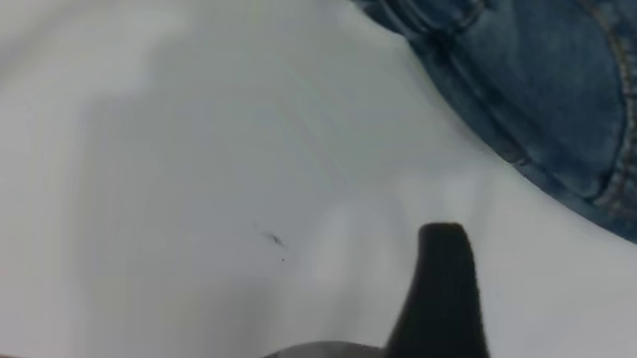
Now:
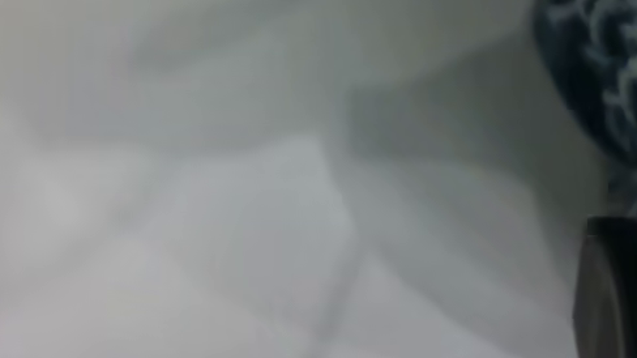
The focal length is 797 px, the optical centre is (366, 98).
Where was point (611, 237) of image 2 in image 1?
on the gripper
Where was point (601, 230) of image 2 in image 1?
on the gripper
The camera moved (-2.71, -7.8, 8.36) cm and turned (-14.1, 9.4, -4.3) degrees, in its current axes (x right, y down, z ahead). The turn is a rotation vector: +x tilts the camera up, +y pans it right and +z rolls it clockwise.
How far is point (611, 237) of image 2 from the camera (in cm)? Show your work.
In image 1: it moves with the camera, so can't triangulate
Depth by eye ≈ 12.1 cm
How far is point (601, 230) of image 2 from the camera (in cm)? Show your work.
In image 1: it moves with the camera, so can't triangulate
Depth by eye ≈ 12.4 cm
